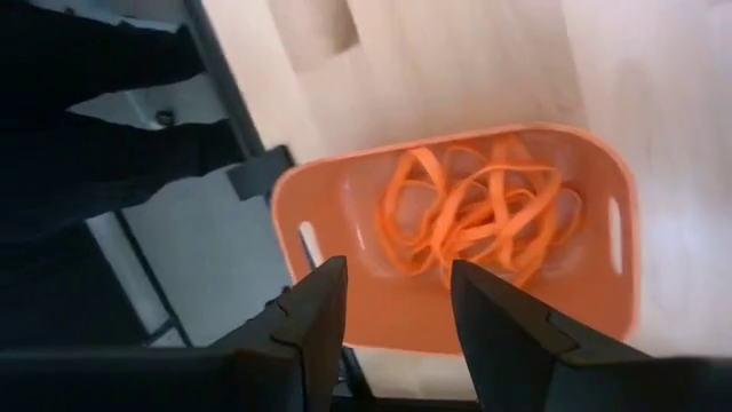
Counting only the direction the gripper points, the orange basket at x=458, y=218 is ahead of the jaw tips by 89mm.
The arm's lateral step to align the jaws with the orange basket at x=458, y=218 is 38mm to the right.
